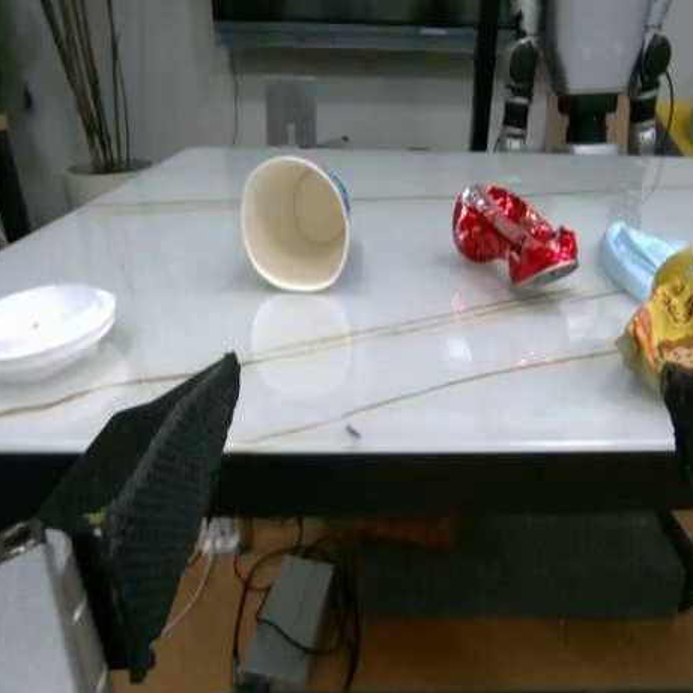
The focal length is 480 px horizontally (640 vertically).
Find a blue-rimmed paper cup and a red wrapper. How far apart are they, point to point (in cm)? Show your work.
Blue-rimmed paper cup: at (296, 206), depth ≈ 40.1 cm
Red wrapper: at (496, 226), depth ≈ 42.0 cm
Difference in the image plane ≈ 17.0 cm
Depth difference = 42.0 - 40.1 = 1.9 cm
Straight-line distance = sqrt(difference in the image plane^2 + depth difference^2) = sqrt(17.0^2 + 1.9^2) = 17.1 cm
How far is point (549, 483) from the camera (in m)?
0.27
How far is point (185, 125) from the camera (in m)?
2.39
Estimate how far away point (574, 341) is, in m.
0.35
